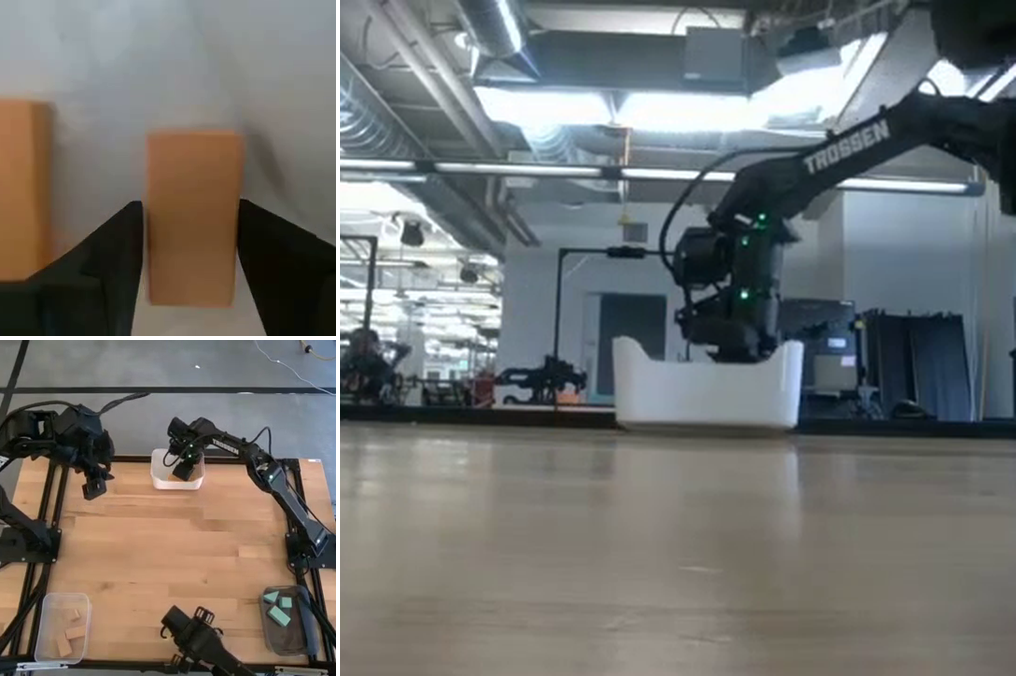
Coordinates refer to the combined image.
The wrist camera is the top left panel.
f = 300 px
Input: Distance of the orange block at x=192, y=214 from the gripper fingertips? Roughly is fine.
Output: 8 millimetres
